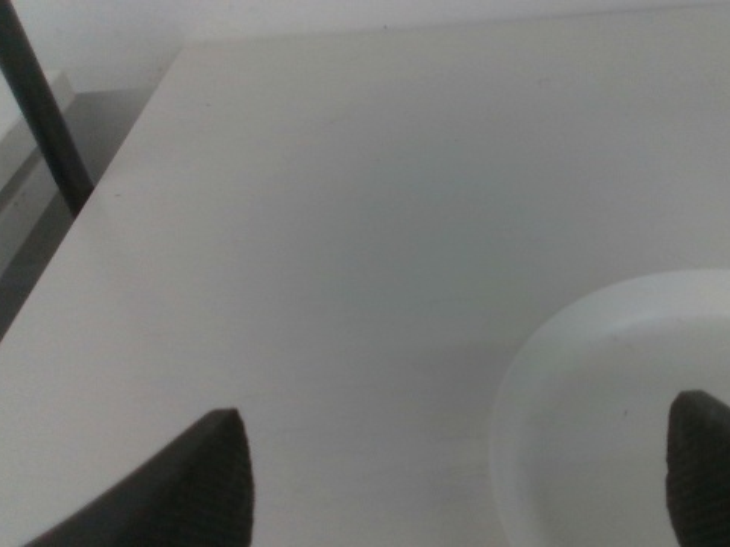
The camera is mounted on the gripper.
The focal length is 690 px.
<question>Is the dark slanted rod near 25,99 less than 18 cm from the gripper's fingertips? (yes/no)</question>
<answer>No</answer>
